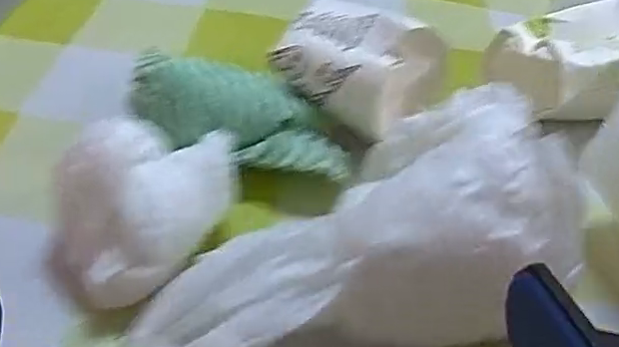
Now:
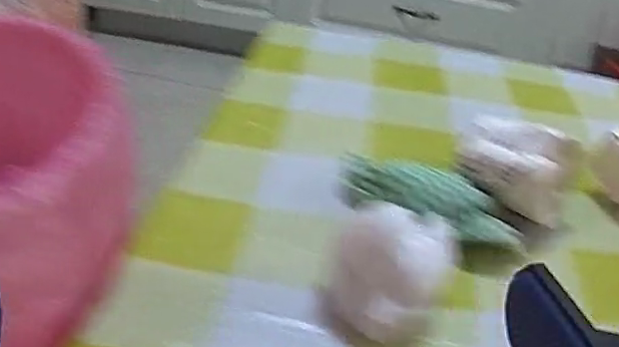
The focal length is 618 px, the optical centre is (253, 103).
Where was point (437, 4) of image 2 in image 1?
out of view
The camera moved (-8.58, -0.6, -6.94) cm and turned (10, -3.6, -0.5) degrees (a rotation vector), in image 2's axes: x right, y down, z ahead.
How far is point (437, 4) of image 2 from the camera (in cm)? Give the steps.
Same point in image 1: out of view, so can't triangulate
Depth by eye ≈ 174.8 cm
